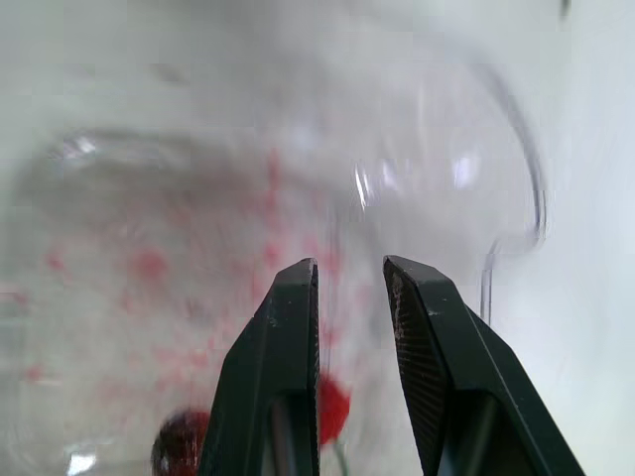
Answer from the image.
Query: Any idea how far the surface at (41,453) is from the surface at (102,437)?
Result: roughly 0.018 metres
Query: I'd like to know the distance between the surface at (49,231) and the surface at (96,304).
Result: Around 0.028 metres, point to point.
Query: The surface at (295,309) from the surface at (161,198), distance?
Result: Looks like 0.087 metres.
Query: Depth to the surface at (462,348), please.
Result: Somewhere near 0.063 metres.
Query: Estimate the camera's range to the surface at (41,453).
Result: 0.125 metres or so.
